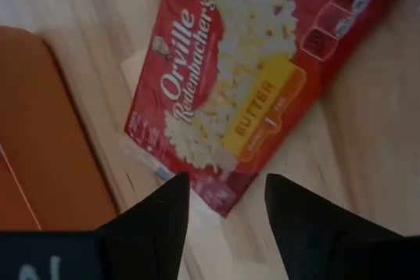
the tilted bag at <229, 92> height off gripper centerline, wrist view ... 3cm up
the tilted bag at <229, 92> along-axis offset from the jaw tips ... 5cm
